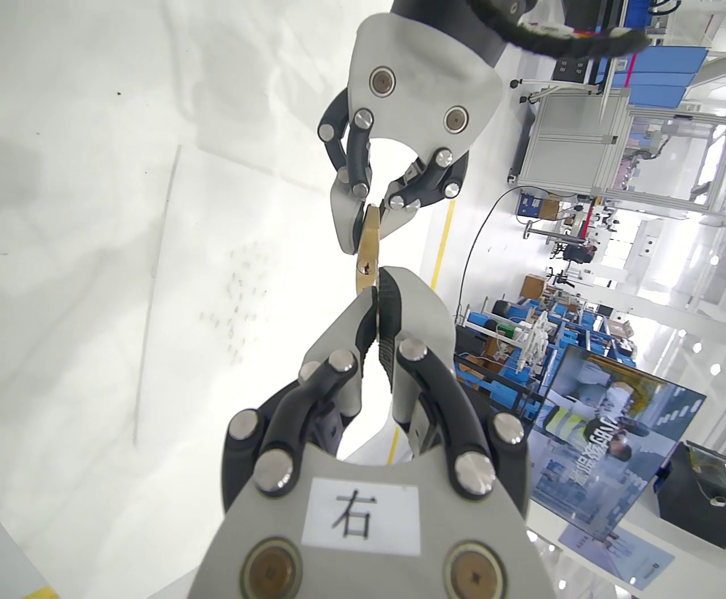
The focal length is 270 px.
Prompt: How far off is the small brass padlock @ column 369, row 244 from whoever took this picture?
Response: About 18.7cm.

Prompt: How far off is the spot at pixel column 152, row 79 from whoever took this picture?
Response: About 18.1cm.

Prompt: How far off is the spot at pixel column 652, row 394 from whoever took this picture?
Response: About 159.1cm.

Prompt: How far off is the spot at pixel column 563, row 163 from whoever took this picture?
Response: About 266.9cm.

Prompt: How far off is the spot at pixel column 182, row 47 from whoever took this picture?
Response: About 18.7cm.

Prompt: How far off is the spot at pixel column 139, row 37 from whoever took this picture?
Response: About 16.6cm.

